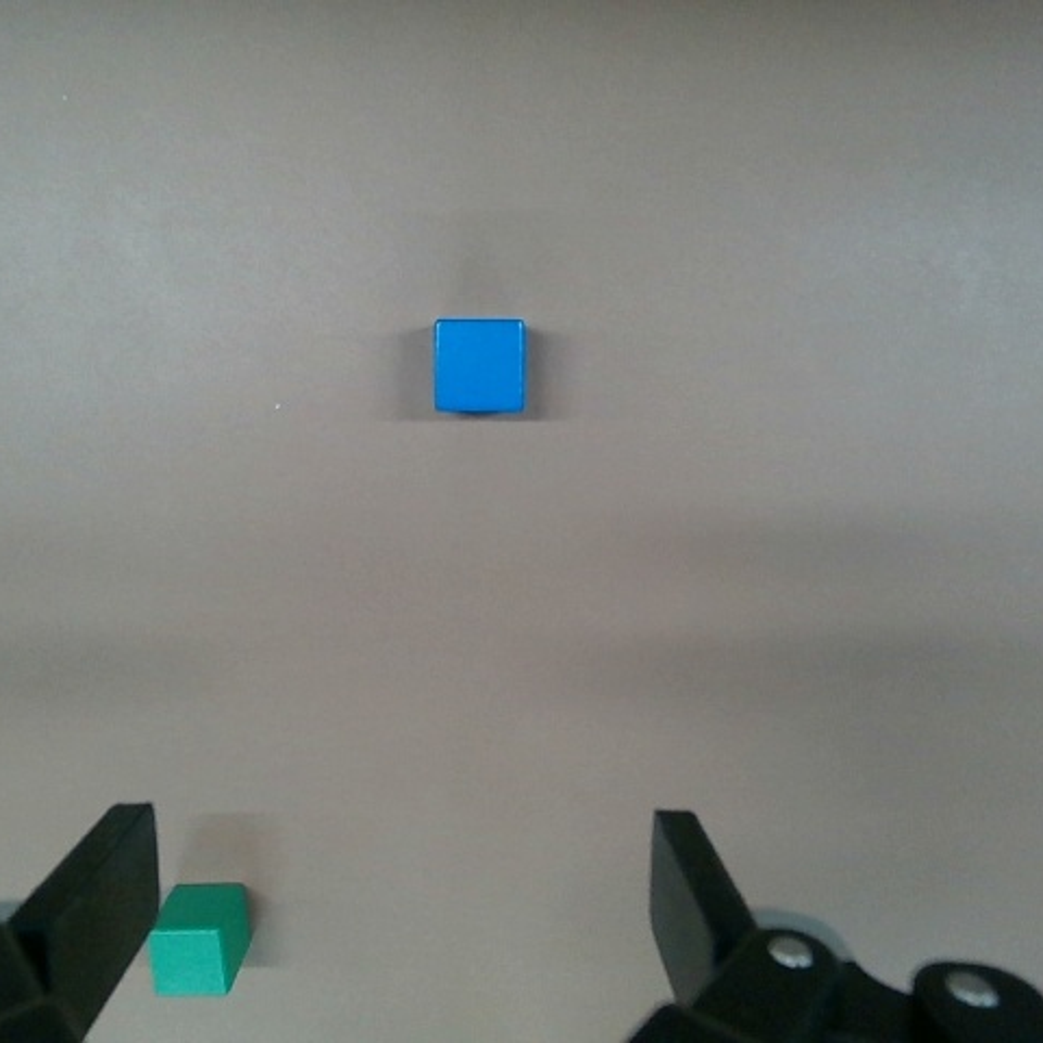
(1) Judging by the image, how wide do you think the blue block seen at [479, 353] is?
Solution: roughly 0.049 m
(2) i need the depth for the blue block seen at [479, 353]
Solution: roughly 0.460 m
